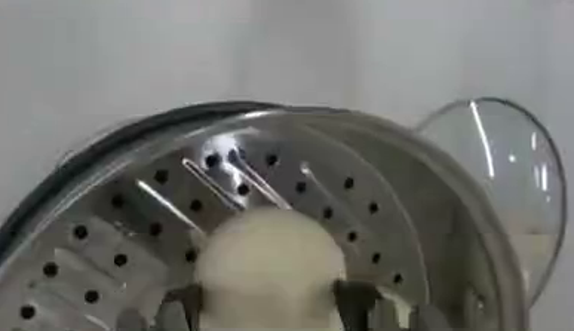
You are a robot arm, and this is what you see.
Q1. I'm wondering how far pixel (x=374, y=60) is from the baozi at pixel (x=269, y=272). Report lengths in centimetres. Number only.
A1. 32.6

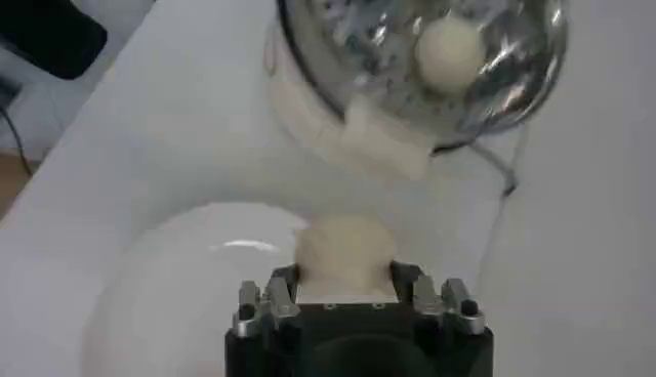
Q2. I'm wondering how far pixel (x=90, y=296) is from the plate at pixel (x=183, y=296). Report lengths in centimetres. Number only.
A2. 9.5

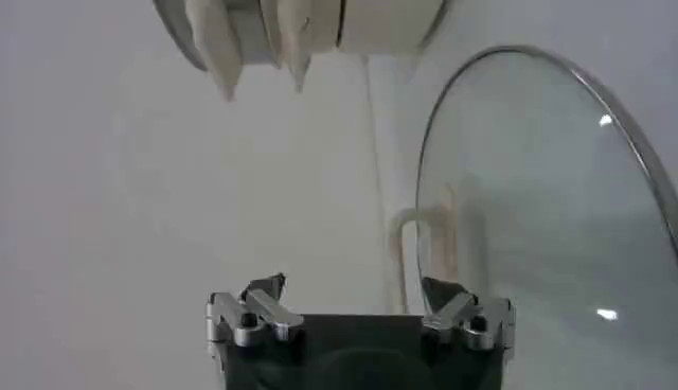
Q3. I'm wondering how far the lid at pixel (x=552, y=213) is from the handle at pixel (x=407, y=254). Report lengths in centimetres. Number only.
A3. 31.2

